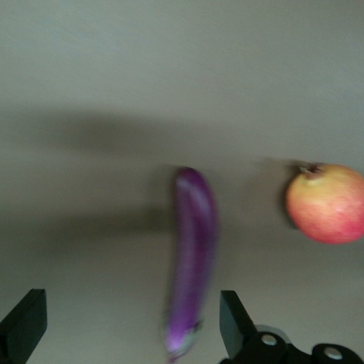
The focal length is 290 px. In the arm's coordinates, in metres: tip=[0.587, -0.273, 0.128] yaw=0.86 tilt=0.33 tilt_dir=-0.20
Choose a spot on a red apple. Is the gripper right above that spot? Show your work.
Red apple: pixel (331, 204)
Where the gripper would land: (118, 198)
Offset right in the picture ≈ 0.196 m
Offset up in the picture ≈ 0.000 m
Picture right, in the arm's axes = (cos(yaw), sin(yaw)) = (cos(0.86), sin(0.86)) = (0.652, 0.758)
Picture up, in the arm's axes = (-sin(yaw), cos(yaw)) = (-0.758, 0.652)
Move = offset right × picture right + offset up × picture up = 0.196 × (0.652, 0.758) + 0.000 × (-0.758, 0.652) = (0.128, 0.149) m
New position = tip + move = (0.587, -0.273) + (0.128, 0.149) = (0.715, -0.124) m
Length of the move = √(0.128² + 0.149²) = 0.196 m
Lined up (within 0.02 m)? 0.196 ≥ 0.02, so no
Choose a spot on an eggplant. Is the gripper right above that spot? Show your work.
Eggplant: pixel (193, 259)
Where the gripper would land: (118, 198)
Offset right in the picture ≈ 0.069 m
Offset up in the picture ≈ -0.057 m
Picture right, in the arm's axes = (cos(yaw), sin(yaw)) = (cos(0.86), sin(0.86)) = (0.652, 0.758)
Picture up, in the arm's axes = (-sin(yaw), cos(yaw)) = (-0.758, 0.652)
Move = offset right × picture right + offset up × picture up = 0.069 × (0.652, 0.758) + (-0.057) × (-0.758, 0.652) = (0.088, 0.015) m
New position = tip + move = (0.587, -0.273) + (0.088, 0.015) = (0.675, -0.258) m
Length of the move = √(0.088² + 0.015²) = 0.089 m
Lined up (within 0.02 m)? 0.089 ≥ 0.02, so no
